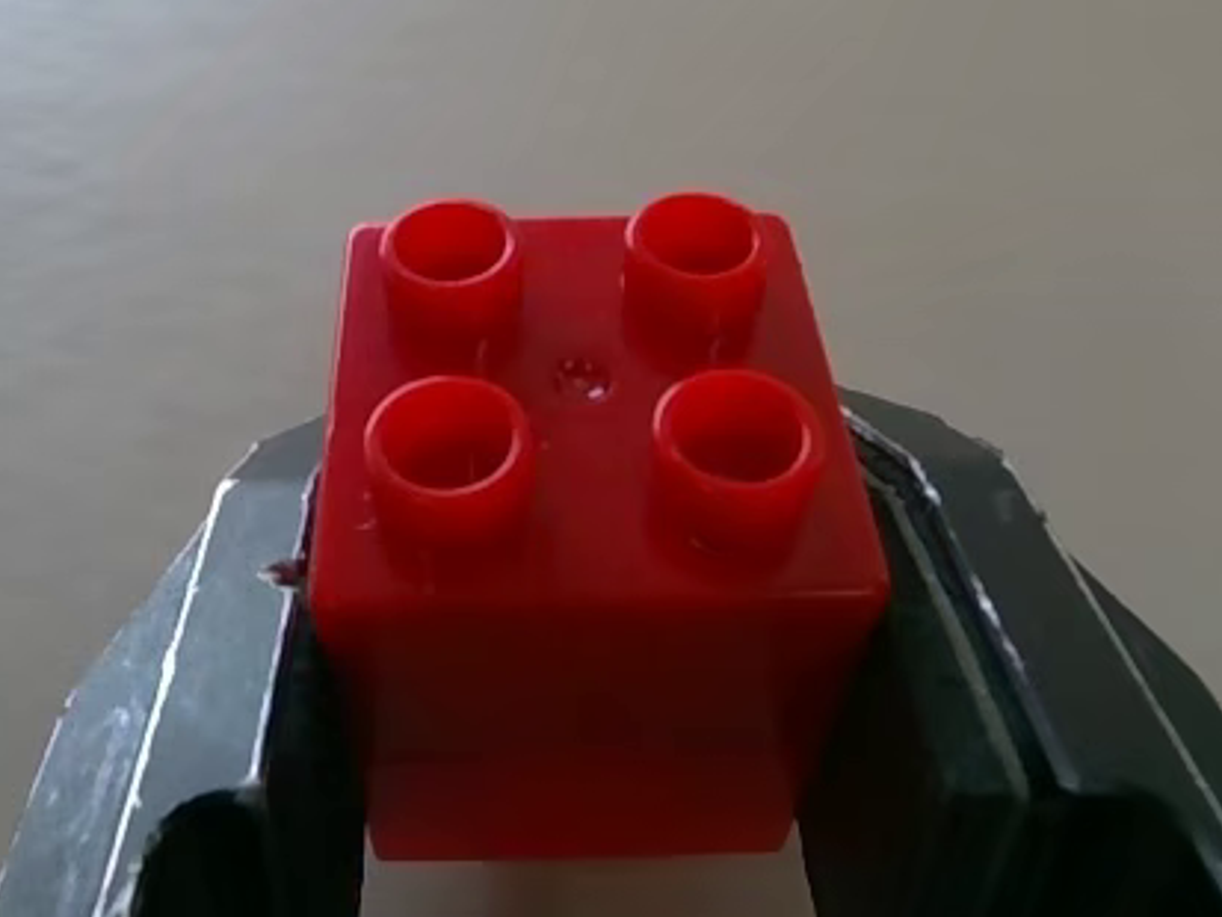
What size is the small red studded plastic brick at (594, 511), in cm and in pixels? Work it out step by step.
True size ~ 4.4 cm
Opposite edges: (584, 221), (607, 853)
Size in pixels = sqrt((607 - 584)**2 + (853 - 221)**2) = 632 px
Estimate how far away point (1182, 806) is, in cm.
5.5
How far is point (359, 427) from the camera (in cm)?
7.2
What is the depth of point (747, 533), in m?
0.064
